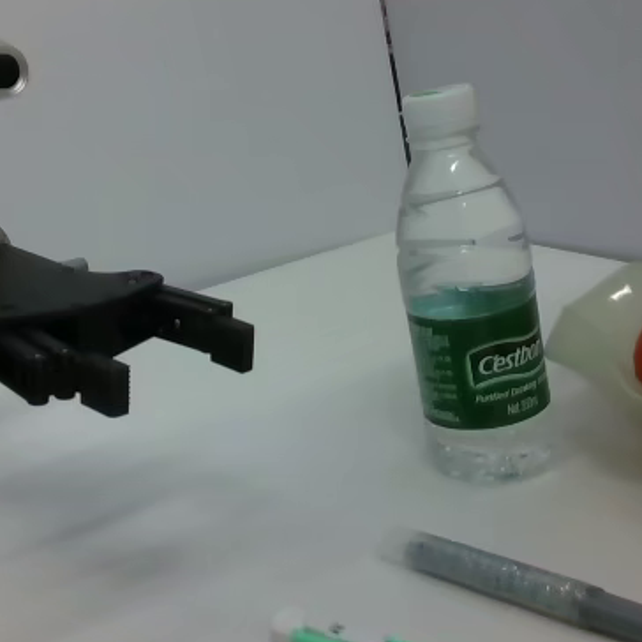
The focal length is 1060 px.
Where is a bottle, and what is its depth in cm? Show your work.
Position in the image: (466, 270)
Edges: (438, 89), (498, 480)
Apparent span = √((498 - 438)² + (480 - 89)²) = 396 px
Physical span ≈ 17.7 cm
Distance = focal length · physical span / apparent span = 1060 · 17.7 / 396 = 47.4 cm
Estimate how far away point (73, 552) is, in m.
0.508
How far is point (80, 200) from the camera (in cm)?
91.1
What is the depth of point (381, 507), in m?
0.489
